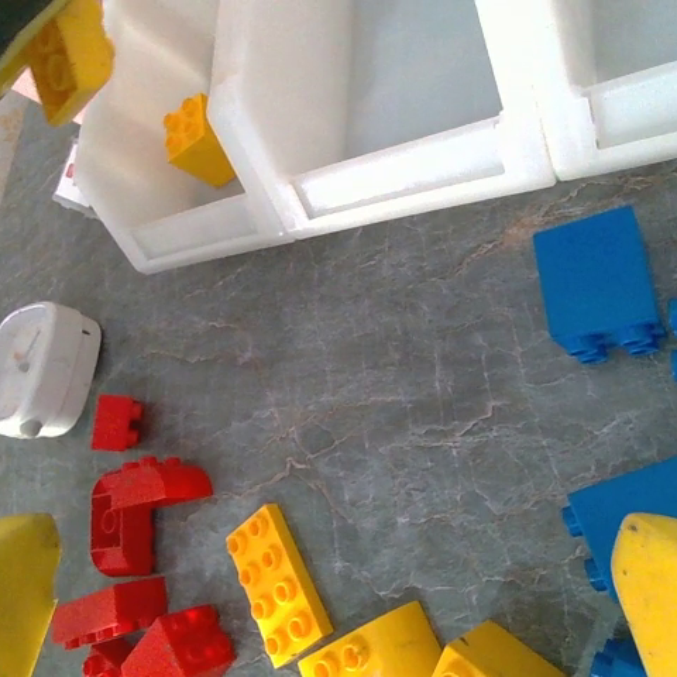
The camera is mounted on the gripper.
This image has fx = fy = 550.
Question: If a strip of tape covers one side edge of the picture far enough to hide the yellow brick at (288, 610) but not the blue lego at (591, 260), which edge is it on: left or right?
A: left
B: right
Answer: A

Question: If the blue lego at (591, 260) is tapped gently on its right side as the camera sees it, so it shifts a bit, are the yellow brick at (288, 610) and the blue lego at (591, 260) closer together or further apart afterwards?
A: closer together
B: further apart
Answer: A

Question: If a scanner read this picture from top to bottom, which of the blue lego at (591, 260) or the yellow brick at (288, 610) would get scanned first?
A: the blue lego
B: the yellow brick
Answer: A

